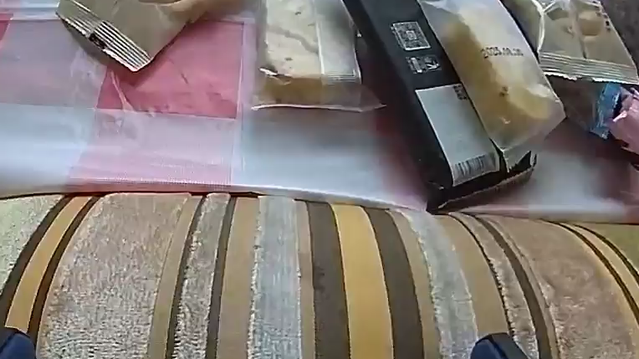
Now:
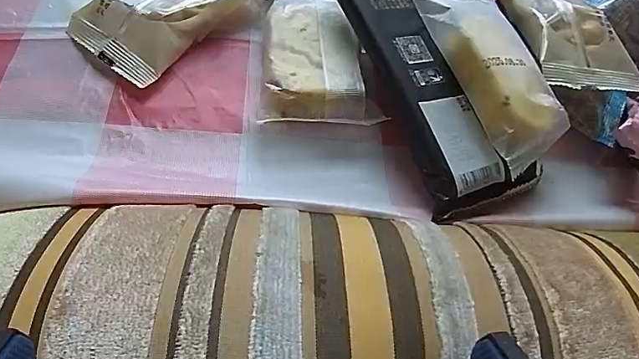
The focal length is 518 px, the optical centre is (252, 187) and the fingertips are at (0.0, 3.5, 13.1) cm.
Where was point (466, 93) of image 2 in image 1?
[463, 82]
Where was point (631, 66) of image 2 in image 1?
[627, 57]
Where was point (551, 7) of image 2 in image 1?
out of view
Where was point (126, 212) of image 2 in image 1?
[121, 202]
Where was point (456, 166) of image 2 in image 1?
[451, 156]
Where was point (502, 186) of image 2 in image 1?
[496, 175]
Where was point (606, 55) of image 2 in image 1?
[603, 46]
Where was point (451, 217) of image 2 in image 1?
[446, 207]
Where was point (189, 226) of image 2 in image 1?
[185, 217]
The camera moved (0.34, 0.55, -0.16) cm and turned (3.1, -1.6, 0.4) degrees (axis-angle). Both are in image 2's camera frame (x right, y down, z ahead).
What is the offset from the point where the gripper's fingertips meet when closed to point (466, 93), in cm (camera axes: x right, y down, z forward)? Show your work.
Match in image 1: (463, 82)
Lens distortion: large, but it has little effect on this depth
Corrected for the turn = (463, 82) rotated by (-3.1, 1.6, -0.4) degrees = (477, 108)
Parallax in y = 108 - 93 = 15 px
Pixels from centre = 108 - 187 = -79 px
Depth = (focal length * move down - pixels from centre * move ahead) / parallax = (518 * 0.55 - (-79) * (-0.16)) / 15 = (284.9 - 12.64) / 15 = 272.26 / 15 = 18.2 cm
Right of the camera ≈ 8.1 cm
Down from the camera ≈ -3.5 cm
From the fingertips = (right, down, depth) - fingertips = (8.1, -3.5, 18.2) - (0.0, 3.5, 13.1) = (8.1, -7.0, 5.1) cm
Is that point where the fingertips would close? no
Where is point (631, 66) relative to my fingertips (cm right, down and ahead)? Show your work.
Match in image 1: (627, 57)
Lens distortion: too large to triangulate
Estimated depth ≈ 19.5 cm
Right of the camera ≈ 18.3 cm
Down from the camera ≈ -5.8 cm
From the fingertips = (right, down, depth) - fingertips = (18.3, -5.8, 19.5) - (0.0, 3.5, 13.1) = (18.3, -9.3, 6.4) cm
Is that point where the fingertips would close? no
